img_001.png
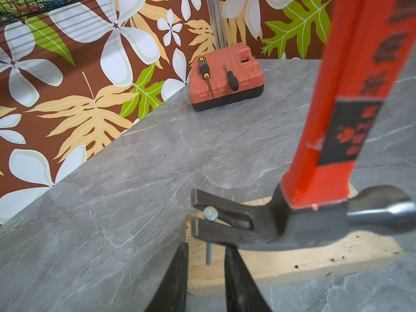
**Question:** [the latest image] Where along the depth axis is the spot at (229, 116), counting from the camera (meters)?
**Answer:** I'd say 0.430 meters.

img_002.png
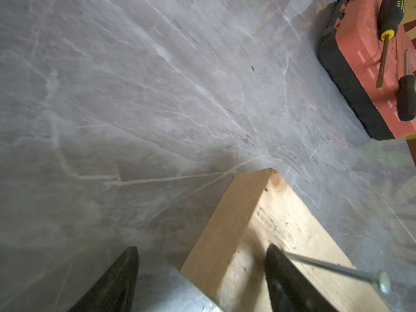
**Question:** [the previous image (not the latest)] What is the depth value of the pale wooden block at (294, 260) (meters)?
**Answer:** Depth: 0.175 meters.

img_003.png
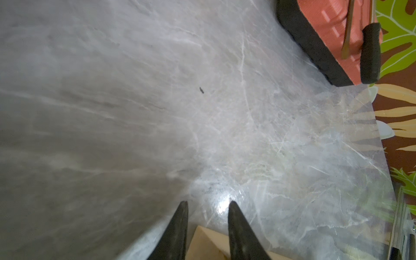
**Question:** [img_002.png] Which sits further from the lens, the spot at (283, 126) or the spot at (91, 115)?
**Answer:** The spot at (283, 126) lies farther out.

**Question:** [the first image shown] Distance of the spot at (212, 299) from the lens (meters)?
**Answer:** About 0.201 meters.

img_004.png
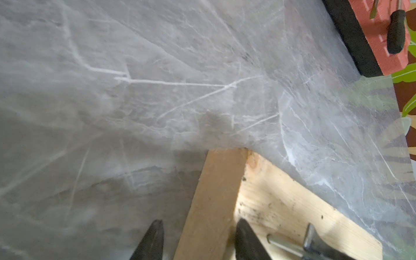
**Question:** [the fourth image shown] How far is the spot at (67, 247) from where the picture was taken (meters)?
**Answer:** I'd say 0.091 meters.

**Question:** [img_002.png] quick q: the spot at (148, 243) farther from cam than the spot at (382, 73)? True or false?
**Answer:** False

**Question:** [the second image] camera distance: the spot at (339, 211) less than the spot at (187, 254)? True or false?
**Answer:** False

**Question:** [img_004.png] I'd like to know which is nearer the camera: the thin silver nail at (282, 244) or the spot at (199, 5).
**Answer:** Closer: the thin silver nail at (282, 244)

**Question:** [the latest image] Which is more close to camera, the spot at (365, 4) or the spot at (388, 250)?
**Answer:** The spot at (365, 4), I think.

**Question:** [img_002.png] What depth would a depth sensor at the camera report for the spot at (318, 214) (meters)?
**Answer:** I'd say 0.202 meters.

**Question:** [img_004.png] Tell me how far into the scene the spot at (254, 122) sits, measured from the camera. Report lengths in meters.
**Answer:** Somewhere near 0.179 meters.

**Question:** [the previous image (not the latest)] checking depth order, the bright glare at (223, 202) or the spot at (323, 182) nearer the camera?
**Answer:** It looks like the bright glare at (223, 202) is nearer.

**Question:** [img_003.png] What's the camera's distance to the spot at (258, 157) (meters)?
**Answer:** I'd say 0.157 meters.

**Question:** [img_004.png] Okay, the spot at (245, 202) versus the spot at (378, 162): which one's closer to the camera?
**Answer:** The spot at (245, 202) is closer.

